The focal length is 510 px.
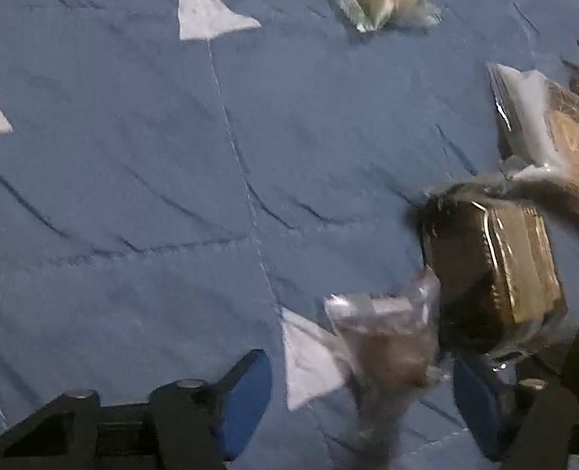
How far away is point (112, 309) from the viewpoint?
15.4 centimetres

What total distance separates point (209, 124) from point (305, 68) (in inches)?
2.07

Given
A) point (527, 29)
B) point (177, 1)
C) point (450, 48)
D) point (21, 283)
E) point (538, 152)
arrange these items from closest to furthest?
point (21, 283) → point (177, 1) → point (538, 152) → point (450, 48) → point (527, 29)

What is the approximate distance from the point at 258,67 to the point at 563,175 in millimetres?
155

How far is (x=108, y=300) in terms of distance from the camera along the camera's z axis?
155 millimetres

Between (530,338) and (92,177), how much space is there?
0.187 m

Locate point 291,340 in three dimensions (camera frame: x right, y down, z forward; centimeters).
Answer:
(0.0, 3.7, 17.4)

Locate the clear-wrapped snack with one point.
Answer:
(384, 339)

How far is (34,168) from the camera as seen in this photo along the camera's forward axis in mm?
152

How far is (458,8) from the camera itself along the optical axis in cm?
25.7

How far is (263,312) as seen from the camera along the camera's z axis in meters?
0.174

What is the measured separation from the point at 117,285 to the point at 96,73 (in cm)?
7.7

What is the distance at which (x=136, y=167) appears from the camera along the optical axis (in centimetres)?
16.9

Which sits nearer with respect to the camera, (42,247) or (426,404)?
(42,247)

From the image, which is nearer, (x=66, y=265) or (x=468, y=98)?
(x=66, y=265)

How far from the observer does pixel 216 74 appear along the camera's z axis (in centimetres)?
19.1

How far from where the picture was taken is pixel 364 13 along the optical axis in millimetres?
221

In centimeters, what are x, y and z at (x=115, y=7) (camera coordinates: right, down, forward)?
(-7.1, -8.9, 17.7)
